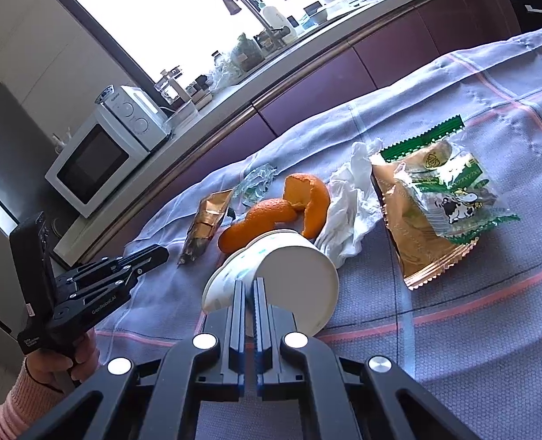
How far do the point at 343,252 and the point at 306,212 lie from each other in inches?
1.64

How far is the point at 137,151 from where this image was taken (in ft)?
2.554

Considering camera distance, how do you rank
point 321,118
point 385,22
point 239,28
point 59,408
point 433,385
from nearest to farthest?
point 59,408 < point 433,385 < point 321,118 < point 385,22 < point 239,28

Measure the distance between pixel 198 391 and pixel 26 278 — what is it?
19.2cm

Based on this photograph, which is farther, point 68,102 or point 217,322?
point 68,102

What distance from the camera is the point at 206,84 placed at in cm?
109.8

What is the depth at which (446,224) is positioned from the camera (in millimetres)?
112

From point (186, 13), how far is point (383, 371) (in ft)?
4.817

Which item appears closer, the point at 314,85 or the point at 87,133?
the point at 314,85

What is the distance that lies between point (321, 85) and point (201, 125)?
1.093 feet

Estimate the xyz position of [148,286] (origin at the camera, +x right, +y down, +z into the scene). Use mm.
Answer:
(-164, 90, 330)

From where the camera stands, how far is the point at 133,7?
35.56 inches

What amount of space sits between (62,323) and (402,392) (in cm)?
22.1

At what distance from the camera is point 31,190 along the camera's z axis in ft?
2.321

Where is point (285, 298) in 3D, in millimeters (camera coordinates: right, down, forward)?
(8, 39, 132)

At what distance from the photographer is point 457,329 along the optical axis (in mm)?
101

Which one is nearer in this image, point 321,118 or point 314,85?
point 321,118

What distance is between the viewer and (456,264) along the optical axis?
0.123 meters

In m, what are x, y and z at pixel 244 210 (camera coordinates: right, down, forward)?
(-0.030, -0.011, 0.303)

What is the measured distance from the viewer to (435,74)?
9.57 inches

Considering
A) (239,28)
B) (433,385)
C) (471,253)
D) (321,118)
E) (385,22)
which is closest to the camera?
(433,385)

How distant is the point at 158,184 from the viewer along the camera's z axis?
2.190 ft

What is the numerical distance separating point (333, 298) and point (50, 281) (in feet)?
0.735
